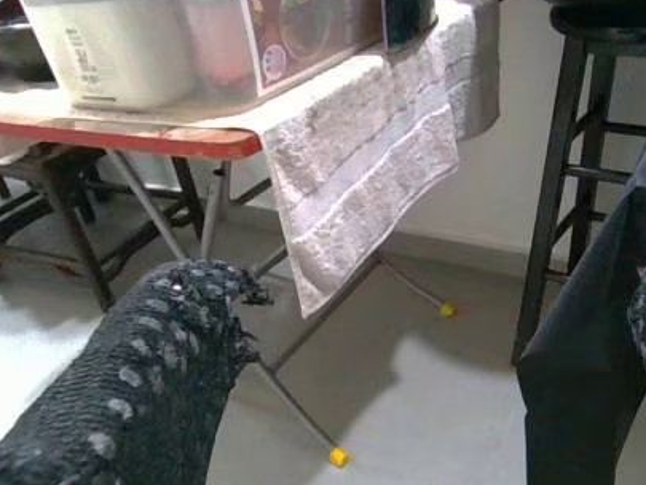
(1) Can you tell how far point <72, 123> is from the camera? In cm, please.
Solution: About 76.5 centimeters from the camera.
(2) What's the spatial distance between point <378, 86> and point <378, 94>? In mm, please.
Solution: Around 9 millimeters, point to point.
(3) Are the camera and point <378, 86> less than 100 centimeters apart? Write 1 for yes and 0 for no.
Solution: 1
